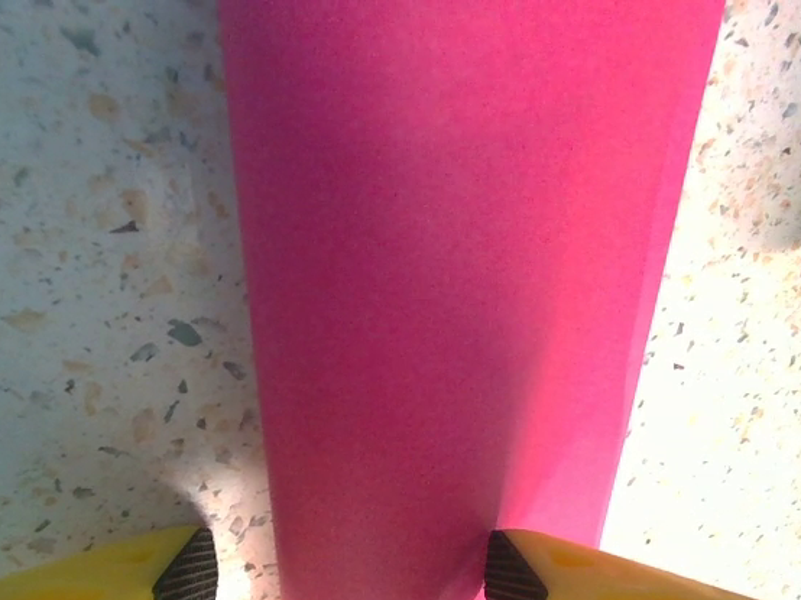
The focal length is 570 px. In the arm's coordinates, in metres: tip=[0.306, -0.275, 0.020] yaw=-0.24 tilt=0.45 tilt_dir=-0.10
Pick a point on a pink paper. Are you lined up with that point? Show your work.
Pink paper: pixel (460, 169)
Spot straight below the gripper: (344, 543)
Error right in the image ≈ 0.018 m
Error up in the image ≈ 0.059 m
Image right, in the arm's axes = (cos(yaw), sin(yaw)) = (cos(-0.24), sin(-0.24)) = (0.971, -0.238)
Image up, in the arm's axes = (-sin(yaw), cos(yaw)) = (0.238, 0.971)
Move = error right × image right + error up × image up = 0.018 × (0.971, -0.238) + 0.059 × (0.238, 0.971) = (0.032, 0.053) m
Goal = tip + move = (0.306, -0.275) + (0.032, 0.053) = (0.338, -0.222) m
Length of the move = √(0.032² + 0.053²) = 0.062 m
Lined up (within 0.02 m)? 0.062 ≥ 0.02, so no
